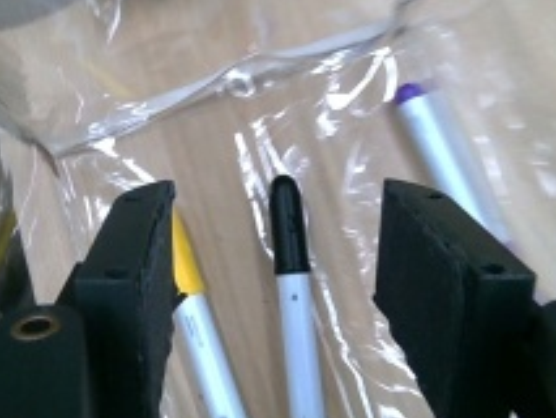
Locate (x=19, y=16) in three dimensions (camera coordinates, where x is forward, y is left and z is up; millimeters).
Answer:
(129, 62, 46)

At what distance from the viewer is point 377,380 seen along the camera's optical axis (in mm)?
268

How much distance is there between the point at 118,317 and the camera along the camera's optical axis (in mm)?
71

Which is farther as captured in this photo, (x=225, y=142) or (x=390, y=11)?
(x=390, y=11)

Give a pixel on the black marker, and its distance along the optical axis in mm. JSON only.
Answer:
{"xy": [298, 314], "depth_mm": 258}

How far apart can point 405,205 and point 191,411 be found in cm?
19.8

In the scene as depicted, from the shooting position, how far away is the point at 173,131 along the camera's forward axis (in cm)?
28.6

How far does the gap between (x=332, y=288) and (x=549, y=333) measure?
0.206 meters

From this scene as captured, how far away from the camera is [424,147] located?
0.284 metres

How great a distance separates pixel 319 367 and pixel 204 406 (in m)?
0.055

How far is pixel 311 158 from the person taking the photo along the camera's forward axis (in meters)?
0.288

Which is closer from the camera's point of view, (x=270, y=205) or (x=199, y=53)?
(x=270, y=205)

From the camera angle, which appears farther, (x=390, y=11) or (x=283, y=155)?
(x=390, y=11)

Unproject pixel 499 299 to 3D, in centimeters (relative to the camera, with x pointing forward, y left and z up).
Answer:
(7.4, -2.7, -1.1)

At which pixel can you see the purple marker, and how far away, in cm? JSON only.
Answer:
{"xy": [445, 152], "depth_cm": 28.0}

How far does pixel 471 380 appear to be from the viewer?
7.7cm

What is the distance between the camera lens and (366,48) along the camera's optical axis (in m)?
0.303

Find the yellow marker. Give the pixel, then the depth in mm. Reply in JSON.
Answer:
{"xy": [204, 353], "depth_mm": 260}

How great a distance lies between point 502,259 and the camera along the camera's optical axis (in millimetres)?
77

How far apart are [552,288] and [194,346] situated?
17.2 cm
